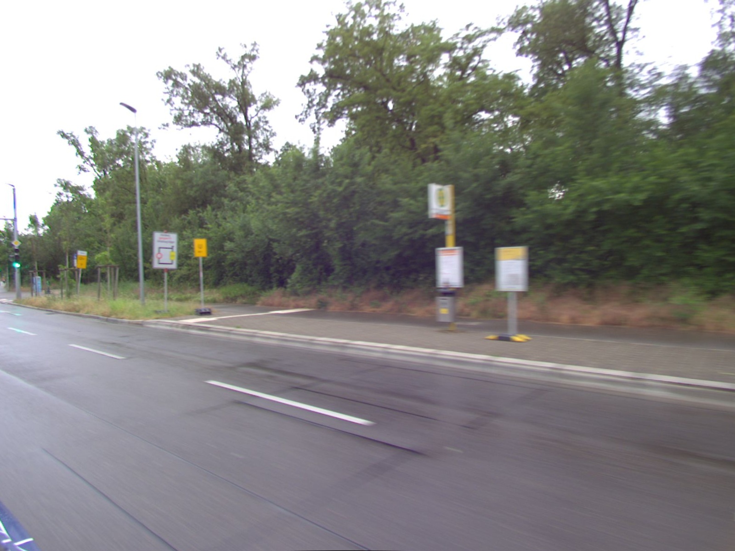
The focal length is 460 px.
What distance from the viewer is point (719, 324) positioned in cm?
1004

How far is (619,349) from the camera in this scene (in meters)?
7.77

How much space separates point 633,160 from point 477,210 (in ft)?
14.6

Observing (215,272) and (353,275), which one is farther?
(215,272)

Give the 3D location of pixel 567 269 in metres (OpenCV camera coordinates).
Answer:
(5.92, -0.16, 13.88)

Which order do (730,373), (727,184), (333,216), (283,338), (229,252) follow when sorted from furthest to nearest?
1. (229,252)
2. (333,216)
3. (727,184)
4. (283,338)
5. (730,373)

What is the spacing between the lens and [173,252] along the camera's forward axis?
16.0m

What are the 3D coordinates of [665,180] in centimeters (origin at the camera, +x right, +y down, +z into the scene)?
(720, -224, 1139)

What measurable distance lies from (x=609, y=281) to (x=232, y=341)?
1054 centimetres

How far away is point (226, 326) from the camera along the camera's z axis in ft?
41.3

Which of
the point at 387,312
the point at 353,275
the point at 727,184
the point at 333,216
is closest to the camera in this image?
the point at 727,184

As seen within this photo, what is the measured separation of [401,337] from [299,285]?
34.6ft

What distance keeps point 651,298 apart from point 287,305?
1251 centimetres

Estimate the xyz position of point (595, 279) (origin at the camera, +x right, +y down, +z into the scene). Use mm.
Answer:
(6654, 113, 13681)

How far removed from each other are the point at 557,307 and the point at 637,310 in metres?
1.83

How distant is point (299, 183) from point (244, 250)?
797cm

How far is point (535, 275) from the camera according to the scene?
1486 centimetres

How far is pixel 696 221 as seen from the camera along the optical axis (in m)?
11.7

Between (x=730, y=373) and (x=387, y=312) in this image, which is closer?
(x=730, y=373)

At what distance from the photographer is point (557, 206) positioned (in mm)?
12762

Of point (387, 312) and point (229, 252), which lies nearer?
point (387, 312)

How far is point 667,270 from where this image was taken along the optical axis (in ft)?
39.8

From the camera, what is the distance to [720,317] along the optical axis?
1016cm
